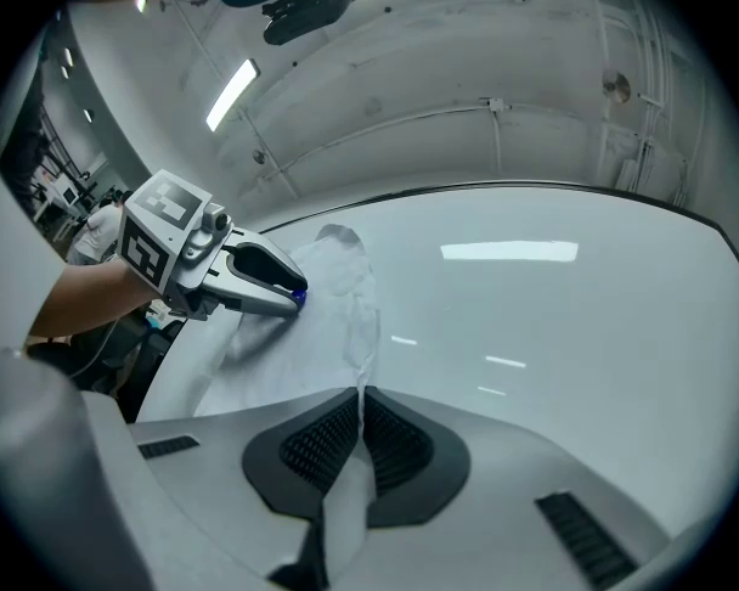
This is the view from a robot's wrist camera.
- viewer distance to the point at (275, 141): 158.0 centimetres
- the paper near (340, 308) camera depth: 17.4 centimetres
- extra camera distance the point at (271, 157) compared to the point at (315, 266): 152.4 centimetres
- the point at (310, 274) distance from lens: 22.9 centimetres
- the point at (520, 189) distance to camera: 18.7 centimetres
